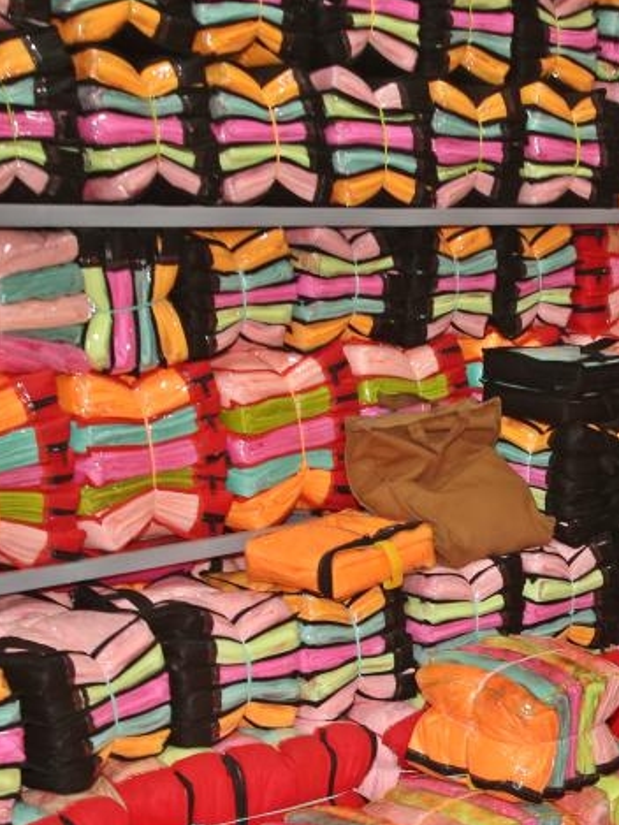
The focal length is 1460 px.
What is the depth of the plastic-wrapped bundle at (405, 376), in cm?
341.4
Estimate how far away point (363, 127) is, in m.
3.191
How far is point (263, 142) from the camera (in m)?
3.002
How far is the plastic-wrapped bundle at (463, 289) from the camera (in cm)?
354.1
